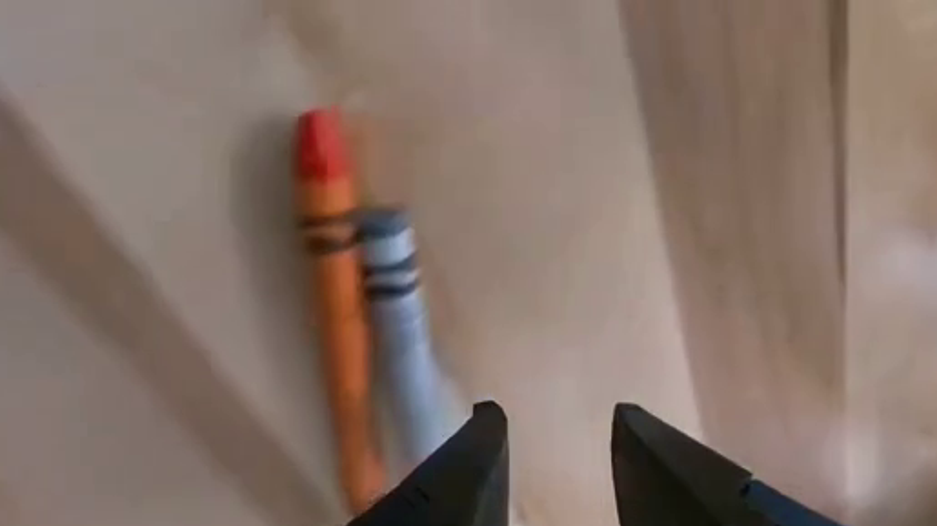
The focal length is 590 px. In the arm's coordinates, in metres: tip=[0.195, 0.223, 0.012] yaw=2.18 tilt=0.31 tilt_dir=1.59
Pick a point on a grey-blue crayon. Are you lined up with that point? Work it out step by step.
Grey-blue crayon: at (412, 375)
Where the gripper would land: (537, 366)
Gap right in the picture ≈ -0.026 m
Gap up in the picture ≈ 0.007 m
Picture right, in the arm's axes = (cos(yaw), sin(yaw)) = (cos(2.18), sin(2.18)) = (-0.572, 0.820)
Picture up, in the arm's axes = (-sin(yaw), cos(yaw)) = (-0.820, -0.572)
Move = gap right × picture right + gap up × picture up = -0.026 × (-0.572, 0.820) + 0.007 × (-0.820, -0.572) = (0.009, -0.025) m
Goal = tip + move = (0.195, 0.223) + (0.009, -0.025) = (0.204, 0.198) m
Length of the move = √(0.009² + (-0.025)²) = 0.027 m
Lined up (within 0.02 m)? 0.027 ≥ 0.02, so no
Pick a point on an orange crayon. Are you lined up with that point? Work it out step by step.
Orange crayon: at (326, 190)
Where the gripper would land: (537, 366)
Gap right in the picture ≈ -0.037 m
Gap up in the picture ≈ 0.044 m
Picture right, in the arm's axes = (cos(yaw), sin(yaw)) = (cos(2.18), sin(2.18)) = (-0.572, 0.820)
Picture up, in the arm's axes = (-sin(yaw), cos(yaw)) = (-0.820, -0.572)
Move = gap right × picture right + gap up × picture up = -0.037 × (-0.572, 0.820) + 0.044 × (-0.820, -0.572) = (-0.015, -0.056) m
Goal = tip + move = (0.195, 0.223) + (-0.015, -0.056) = (0.180, 0.167) m
Length of the move = √((-0.015)² + (-0.056)²) = 0.058 m
Lined up (within 0.02 m)? 0.058 ≥ 0.02, so no
